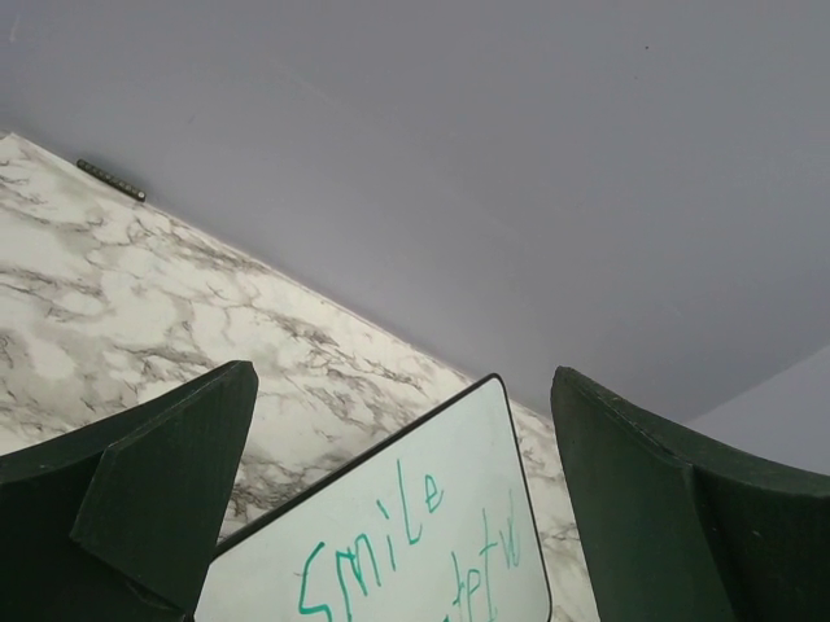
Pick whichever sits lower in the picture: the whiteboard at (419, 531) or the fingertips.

The whiteboard at (419, 531)

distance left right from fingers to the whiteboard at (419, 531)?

0.007 metres right

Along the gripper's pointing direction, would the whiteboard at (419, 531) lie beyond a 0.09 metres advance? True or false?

False

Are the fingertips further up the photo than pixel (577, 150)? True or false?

False

